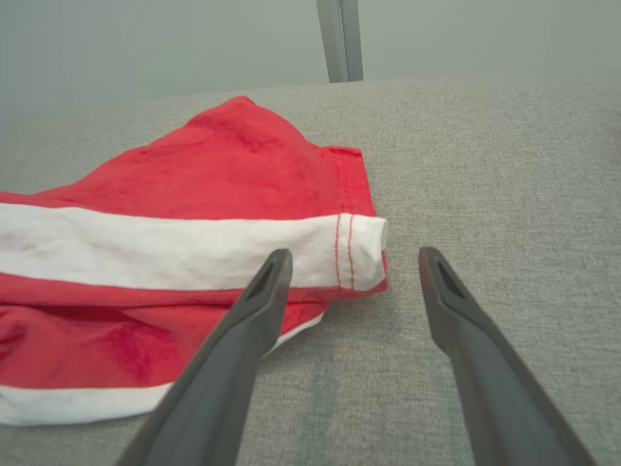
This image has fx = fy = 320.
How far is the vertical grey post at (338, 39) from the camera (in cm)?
59.8
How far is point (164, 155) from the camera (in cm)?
20.5
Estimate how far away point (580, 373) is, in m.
0.122
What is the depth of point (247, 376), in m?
0.071
